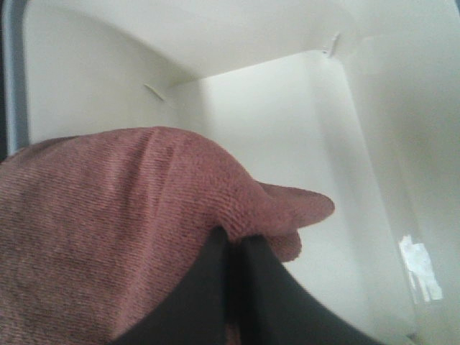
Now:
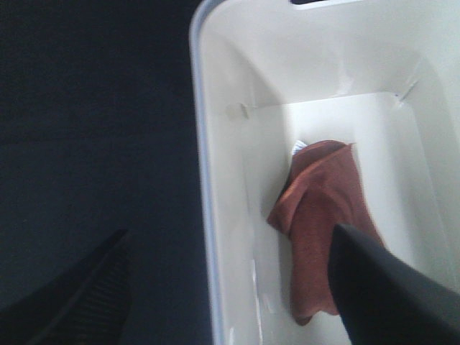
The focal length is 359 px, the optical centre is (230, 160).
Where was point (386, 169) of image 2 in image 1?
[317, 138]
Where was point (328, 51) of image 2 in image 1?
[222, 12]
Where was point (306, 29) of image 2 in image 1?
out of view
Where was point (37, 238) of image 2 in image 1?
out of view
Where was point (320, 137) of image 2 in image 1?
[243, 111]
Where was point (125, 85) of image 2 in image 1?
hidden
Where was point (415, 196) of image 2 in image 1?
[350, 163]
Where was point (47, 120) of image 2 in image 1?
out of view
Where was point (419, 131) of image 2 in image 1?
[350, 89]
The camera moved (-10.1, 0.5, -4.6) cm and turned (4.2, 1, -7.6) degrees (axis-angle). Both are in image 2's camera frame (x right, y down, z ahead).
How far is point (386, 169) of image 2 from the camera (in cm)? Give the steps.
Match in image 1: (317, 138)
Lens distortion: small
With the camera's turn undone = (317, 138) rotated by (-4.2, -1, 7.6) degrees = (311, 176)
Parallax in x = 311 - 386 = -75 px
Pixels from centre = 311 - 230 = 81 px
Depth = (focal length * move right - pixels from centre * move ahead) / parallax = (359 * (-10.1) - 81 * (-4.6)) / (-75) = (-3625.9 - (-372.6)) / (-75) = -3253.3 / (-75) = 43.4 cm
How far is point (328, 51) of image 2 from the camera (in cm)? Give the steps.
Match in image 1: (222, 12)
Lens distortion: small
With the camera's turn undone = (222, 12) rotated by (-4.2, -1, 7.6) degrees = (233, 42)
Parallax in x = 233 - 328 = -95 px
Pixels from centre = 233 - 230 = 3 px
Depth = (focal length * move right - pixels from centre * move ahead) / parallax = (359 * (-10.1) - 3 * (-4.6)) / (-95) = (-3625.9 - (-13.8)) / (-95) = -3612.1 / (-95) = 38.0 cm
